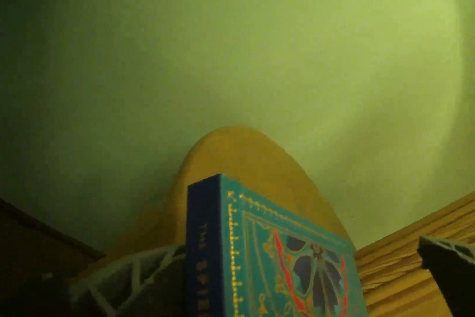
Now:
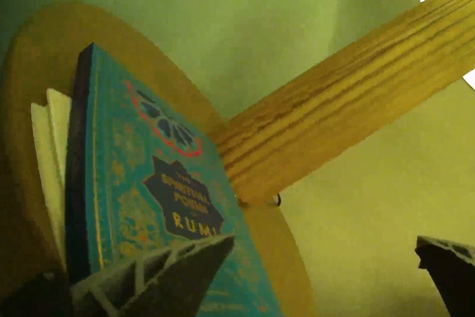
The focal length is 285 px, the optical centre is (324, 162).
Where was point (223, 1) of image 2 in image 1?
[348, 102]
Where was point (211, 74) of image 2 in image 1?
[326, 165]
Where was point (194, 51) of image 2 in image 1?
[314, 146]
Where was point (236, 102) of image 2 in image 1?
[345, 190]
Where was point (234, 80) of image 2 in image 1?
[347, 171]
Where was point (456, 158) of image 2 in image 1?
out of view
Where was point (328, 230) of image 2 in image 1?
out of view
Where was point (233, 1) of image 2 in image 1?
[358, 102]
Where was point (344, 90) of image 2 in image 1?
out of view
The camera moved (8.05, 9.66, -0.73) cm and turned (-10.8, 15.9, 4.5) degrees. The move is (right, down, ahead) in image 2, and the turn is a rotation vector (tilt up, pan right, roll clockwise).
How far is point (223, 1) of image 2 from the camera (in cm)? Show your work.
Same point in image 1: (348, 102)
Lens distortion: too large to triangulate
Estimated depth ≈ 53.6 cm
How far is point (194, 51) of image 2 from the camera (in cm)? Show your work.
Same point in image 1: (314, 146)
Lens distortion: too large to triangulate
Estimated depth ≈ 58.9 cm
